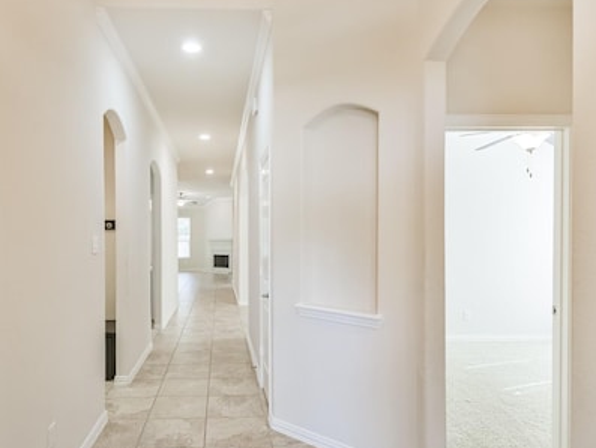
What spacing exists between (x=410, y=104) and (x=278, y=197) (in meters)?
0.96

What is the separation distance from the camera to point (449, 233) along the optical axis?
5346 mm

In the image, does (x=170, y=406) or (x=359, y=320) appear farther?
(x=170, y=406)

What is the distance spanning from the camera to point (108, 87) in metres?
2.88

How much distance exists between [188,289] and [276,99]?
824 centimetres

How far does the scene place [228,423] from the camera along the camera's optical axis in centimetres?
284

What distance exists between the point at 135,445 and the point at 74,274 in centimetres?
122

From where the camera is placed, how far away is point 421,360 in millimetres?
2253

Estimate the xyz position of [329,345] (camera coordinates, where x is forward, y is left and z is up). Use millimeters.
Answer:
(2571, -177, -765)

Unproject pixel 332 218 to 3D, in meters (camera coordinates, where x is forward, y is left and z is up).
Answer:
(2.65, -0.20, 0.03)

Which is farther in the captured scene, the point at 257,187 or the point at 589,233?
the point at 257,187

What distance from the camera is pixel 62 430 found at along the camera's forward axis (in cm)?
192

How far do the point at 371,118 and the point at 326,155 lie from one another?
34 cm

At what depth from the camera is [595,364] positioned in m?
1.25

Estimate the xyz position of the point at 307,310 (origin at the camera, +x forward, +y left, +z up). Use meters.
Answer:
(2.65, -0.04, -0.57)

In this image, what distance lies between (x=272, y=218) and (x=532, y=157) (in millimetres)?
3963

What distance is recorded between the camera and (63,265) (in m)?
1.99

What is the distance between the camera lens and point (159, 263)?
17.9ft

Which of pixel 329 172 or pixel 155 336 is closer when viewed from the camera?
pixel 329 172

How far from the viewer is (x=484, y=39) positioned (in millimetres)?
2650

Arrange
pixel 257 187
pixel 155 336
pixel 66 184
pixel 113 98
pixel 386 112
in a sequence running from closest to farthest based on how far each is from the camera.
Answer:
pixel 66 184 → pixel 386 112 → pixel 113 98 → pixel 257 187 → pixel 155 336

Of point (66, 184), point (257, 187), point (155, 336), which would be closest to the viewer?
point (66, 184)

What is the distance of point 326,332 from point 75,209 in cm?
171
